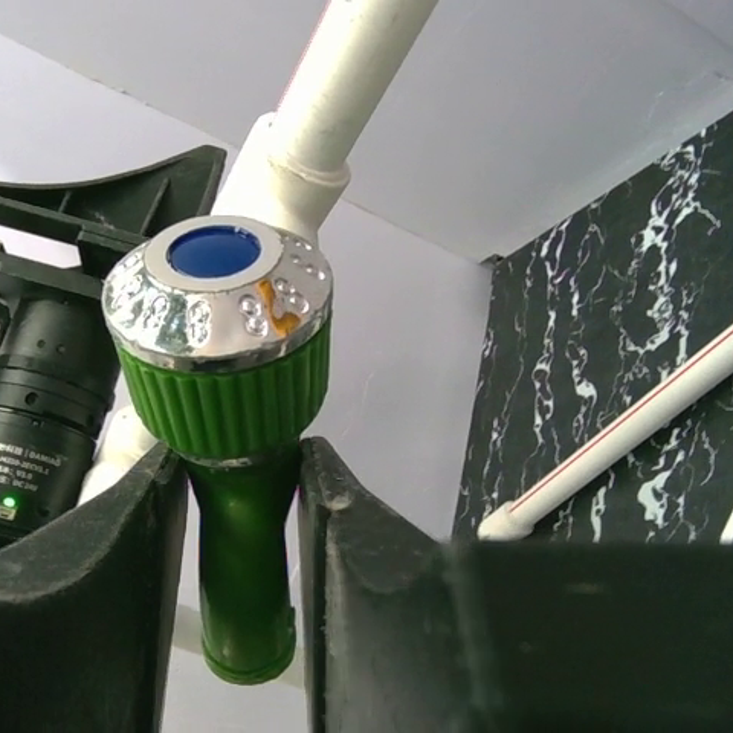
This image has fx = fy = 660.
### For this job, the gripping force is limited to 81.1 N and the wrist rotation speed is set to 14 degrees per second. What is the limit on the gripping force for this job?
81.1 N

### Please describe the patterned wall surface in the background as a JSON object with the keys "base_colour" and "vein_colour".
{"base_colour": "black", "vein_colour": "white"}

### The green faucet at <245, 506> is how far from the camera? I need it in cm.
12.5 cm

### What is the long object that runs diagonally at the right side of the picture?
A white pipe with a red stripe

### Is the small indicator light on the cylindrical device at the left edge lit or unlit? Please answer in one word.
Lit

